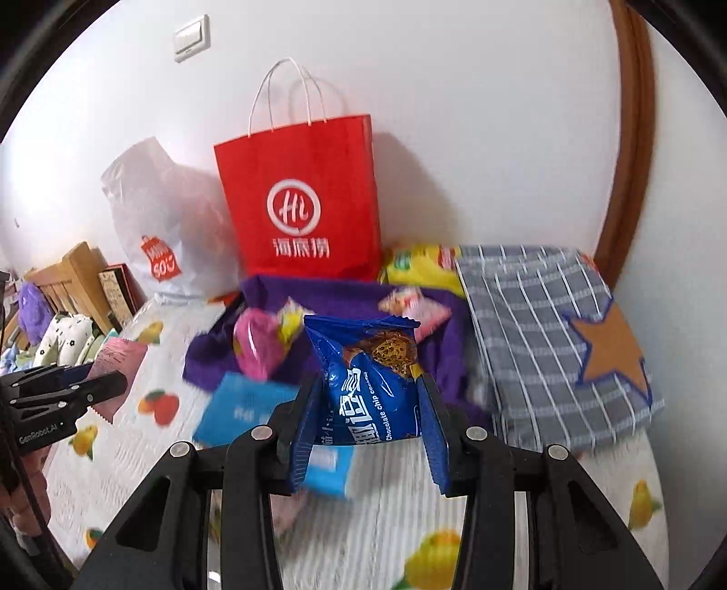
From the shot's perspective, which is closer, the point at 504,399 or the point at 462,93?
the point at 504,399

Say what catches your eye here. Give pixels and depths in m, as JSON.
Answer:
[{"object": "blue chocolate chip cookie bag", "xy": [369, 381], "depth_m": 0.111}, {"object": "grey checked cloth", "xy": [545, 335], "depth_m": 0.324}]

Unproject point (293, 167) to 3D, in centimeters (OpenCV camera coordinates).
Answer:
(-10.1, -18.7, 32.8)

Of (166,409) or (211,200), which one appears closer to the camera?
(166,409)

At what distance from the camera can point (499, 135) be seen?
35.3cm

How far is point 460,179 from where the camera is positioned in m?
0.41

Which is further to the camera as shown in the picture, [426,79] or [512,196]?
[512,196]

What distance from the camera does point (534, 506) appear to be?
0.06 m

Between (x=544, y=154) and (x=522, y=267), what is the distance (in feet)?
0.68

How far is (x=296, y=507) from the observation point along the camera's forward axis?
0.631 ft

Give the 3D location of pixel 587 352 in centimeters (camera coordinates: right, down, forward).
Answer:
(29.4, 5.9, 29.1)

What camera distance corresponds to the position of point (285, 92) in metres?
0.34

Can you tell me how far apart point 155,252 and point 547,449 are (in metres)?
0.57

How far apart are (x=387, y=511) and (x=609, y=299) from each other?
1.405ft

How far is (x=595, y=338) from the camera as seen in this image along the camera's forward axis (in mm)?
299

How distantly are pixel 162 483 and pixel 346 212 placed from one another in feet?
1.18

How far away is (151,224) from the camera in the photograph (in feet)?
1.11

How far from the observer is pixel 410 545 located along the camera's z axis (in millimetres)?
176
